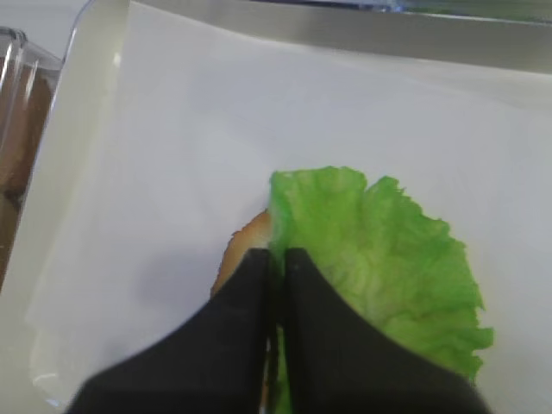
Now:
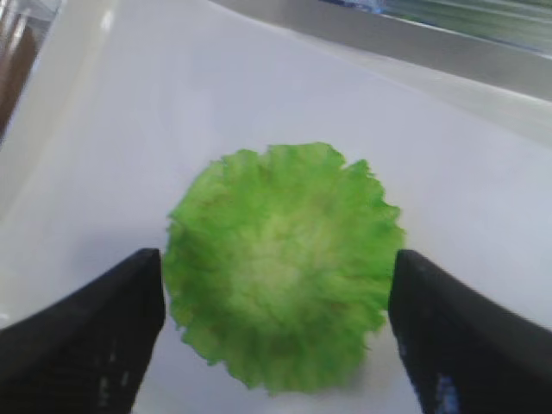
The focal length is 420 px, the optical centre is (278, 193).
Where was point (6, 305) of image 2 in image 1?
[38, 368]
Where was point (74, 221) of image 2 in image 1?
[99, 273]
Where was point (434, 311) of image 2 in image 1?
on the gripper
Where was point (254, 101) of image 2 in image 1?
[273, 126]
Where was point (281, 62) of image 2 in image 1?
[299, 81]
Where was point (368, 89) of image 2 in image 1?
[399, 97]
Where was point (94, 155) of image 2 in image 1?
[114, 202]
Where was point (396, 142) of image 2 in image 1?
[439, 154]
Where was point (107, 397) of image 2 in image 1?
on the gripper
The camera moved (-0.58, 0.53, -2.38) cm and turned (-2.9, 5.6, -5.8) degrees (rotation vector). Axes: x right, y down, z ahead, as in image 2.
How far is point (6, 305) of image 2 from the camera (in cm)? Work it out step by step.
Match in image 1: (38, 368)
Lens distortion: small
Without the rotation = (38, 368) rotated by (2.9, -5.6, 5.8) degrees = (-31, 326)
Parallax in x = -31 - 6 = -37 px
Pixels from centre = -31 - 278 = -309 px
Depth = (focal length · move right - pixels from centre · move ahead) / parallax = (420 · (-0.58) - (-309) · (-2.38)) / (-37) = (-243.6 - 735.42) / (-37) = -979.02 / (-37) = 26.5 cm
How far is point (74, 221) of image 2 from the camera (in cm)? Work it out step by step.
Match in image 1: (99, 273)
Lens distortion: small
Without the rotation = (99, 273) rotated by (2.9, -5.6, 5.8) degrees = (43, 233)
Parallax in x = 43 - 74 = -31 px
Pixels from centre = 43 - 278 = -235 px
Depth = (focal length · move right - pixels from centre · move ahead) / parallax = (420 · (-0.58) - (-235) · (-2.38)) / (-31) = (-243.6 - 559.3) / (-31) = -802.9 / (-31) = 25.9 cm
